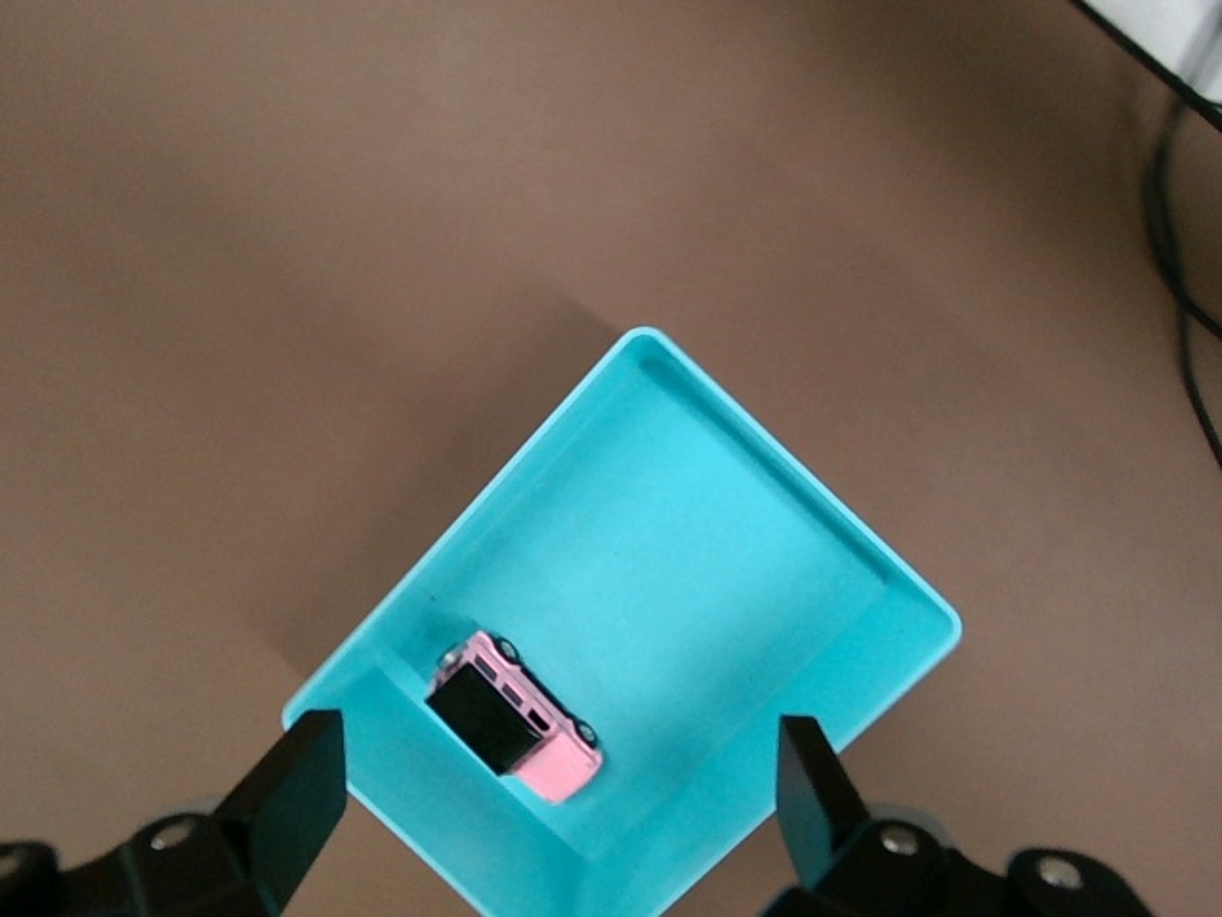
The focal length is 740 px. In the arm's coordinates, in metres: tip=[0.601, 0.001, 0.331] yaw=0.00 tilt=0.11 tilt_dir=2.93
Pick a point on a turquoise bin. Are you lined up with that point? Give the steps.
Turquoise bin: pixel (680, 581)
Spot straight below the gripper: (647, 503)
Error right in the picture ~ 0.022 m
Error up in the picture ~ -0.053 m
Picture right, in the arm's axes = (cos(yaw), sin(yaw)) = (cos(0.00), sin(0.00)) = (1.000, 0.000)
Picture up, in the arm's axes = (-sin(yaw), cos(yaw)) = (0.000, 1.000)
Move = error right * picture right + error up * picture up = 0.022 * (1.000, 0.000) + (-0.053) * (0.000, 1.000) = (0.022, -0.053) m
New position = tip + move = (0.601, 0.001) + (0.022, -0.053) = (0.623, -0.052) m
Length of the move = sqrt(0.022**2 + (-0.053)**2) = 0.057 m
Lined up (within 0.02 m)? 0.057 >= 0.02, so no
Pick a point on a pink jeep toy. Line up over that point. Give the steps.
Pink jeep toy: pixel (499, 707)
Spot straight below the gripper: (647, 503)
Error right in the picture ~ -0.092 m
Error up in the picture ~ -0.124 m
Picture right, in the arm's axes = (cos(yaw), sin(yaw)) = (cos(0.00), sin(0.00)) = (1.000, 0.000)
Picture up, in the arm's axes = (-sin(yaw), cos(yaw)) = (0.000, 1.000)
Move = error right * picture right + error up * picture up = -0.092 * (1.000, 0.000) + (-0.124) * (0.000, 1.000) = (-0.092, -0.124) m
New position = tip + move = (0.601, 0.001) + (-0.092, -0.124) = (0.509, -0.123) m
Length of the move = sqrt((-0.092)**2 + (-0.124)**2) = 0.154 m
Lined up before the move (within 0.02 m)? 0.154 >= 0.02, so no
